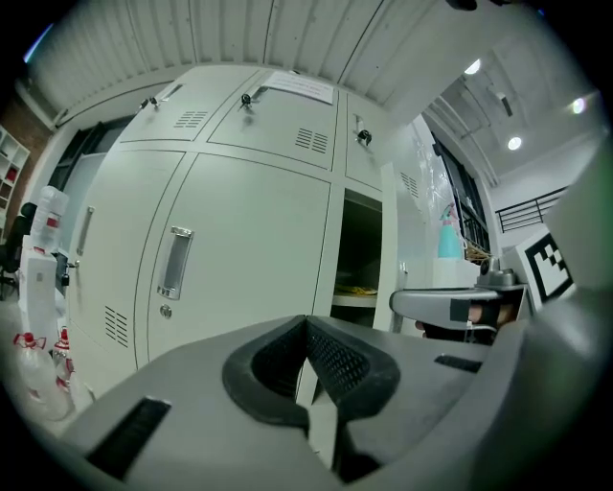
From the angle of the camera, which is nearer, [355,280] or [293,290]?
[293,290]

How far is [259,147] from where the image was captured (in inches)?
9.56

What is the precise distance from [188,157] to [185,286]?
23.2cm

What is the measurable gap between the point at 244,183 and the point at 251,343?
23.7cm

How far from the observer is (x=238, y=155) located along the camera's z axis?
0.751 ft

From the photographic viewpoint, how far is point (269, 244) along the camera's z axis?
21.7cm

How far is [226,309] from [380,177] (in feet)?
1.354

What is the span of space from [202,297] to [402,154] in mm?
616

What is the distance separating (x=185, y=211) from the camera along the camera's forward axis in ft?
0.626

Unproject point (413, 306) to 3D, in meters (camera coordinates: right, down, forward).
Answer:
(0.101, 0.058, 0.112)

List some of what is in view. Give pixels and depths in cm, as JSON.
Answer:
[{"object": "closed locker", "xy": [239, 258], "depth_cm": 20.3}]

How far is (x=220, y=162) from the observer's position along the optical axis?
219 mm

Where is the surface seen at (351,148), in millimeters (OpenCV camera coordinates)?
(108, -234, 304)

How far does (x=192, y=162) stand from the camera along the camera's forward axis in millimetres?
205

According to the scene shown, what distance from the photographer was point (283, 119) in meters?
0.271

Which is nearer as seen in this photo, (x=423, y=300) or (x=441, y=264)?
(x=423, y=300)

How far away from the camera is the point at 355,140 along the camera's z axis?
12.42 inches

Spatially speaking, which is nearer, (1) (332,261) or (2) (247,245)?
(2) (247,245)
